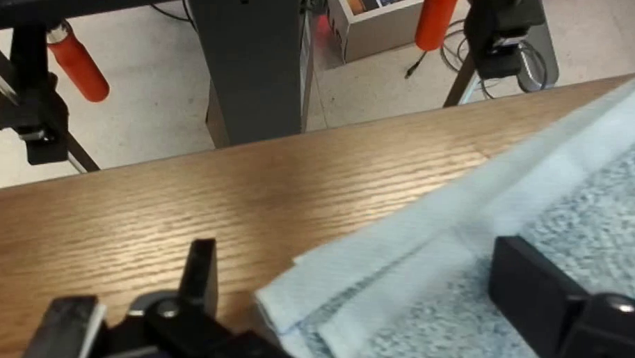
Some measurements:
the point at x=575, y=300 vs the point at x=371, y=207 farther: the point at x=371, y=207
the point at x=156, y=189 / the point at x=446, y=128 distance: 12 cm
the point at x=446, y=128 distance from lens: 20 cm
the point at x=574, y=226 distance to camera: 18 cm
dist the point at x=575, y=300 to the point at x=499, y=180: 7 cm
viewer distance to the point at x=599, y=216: 18 cm
